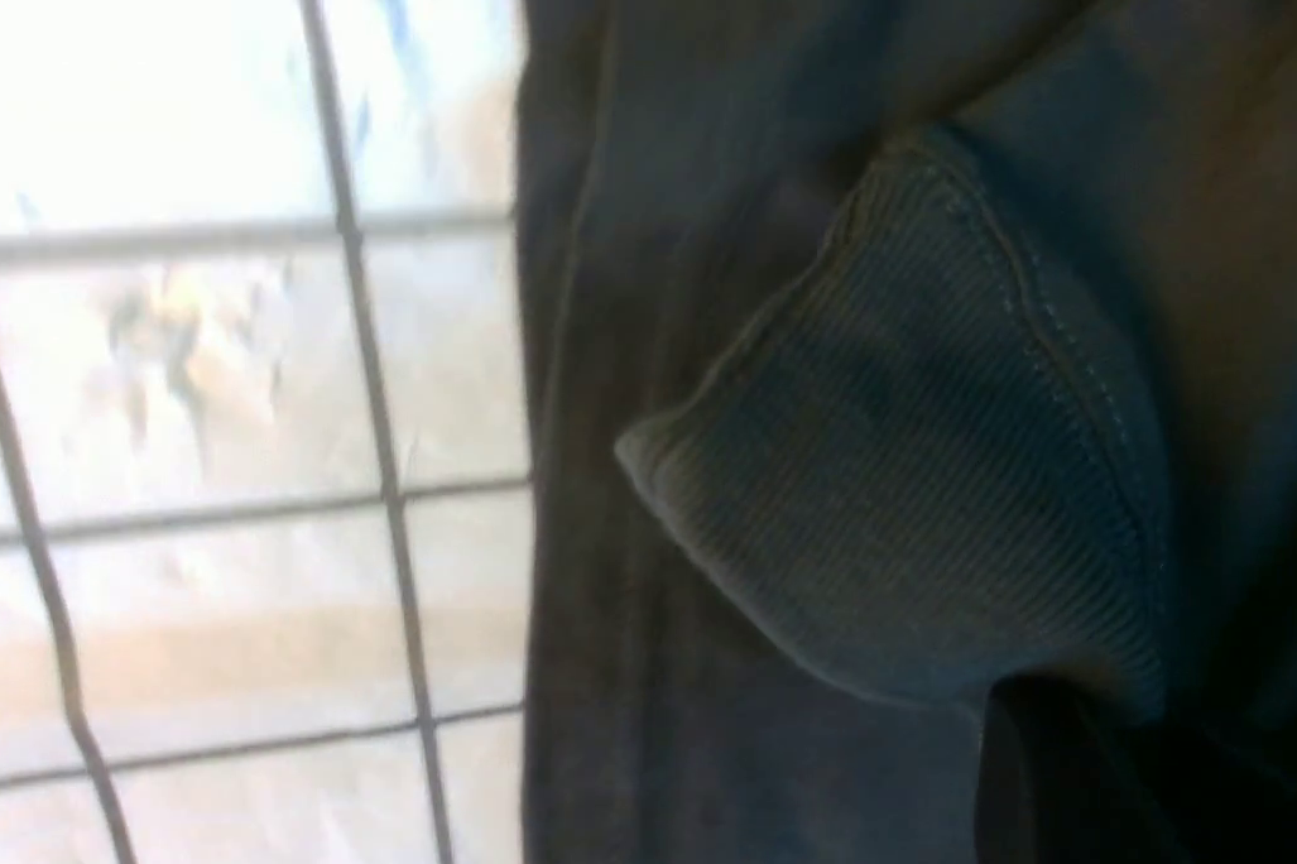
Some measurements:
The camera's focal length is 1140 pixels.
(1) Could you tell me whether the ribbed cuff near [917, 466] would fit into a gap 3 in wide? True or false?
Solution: true
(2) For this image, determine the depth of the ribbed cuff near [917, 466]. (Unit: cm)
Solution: 13.7
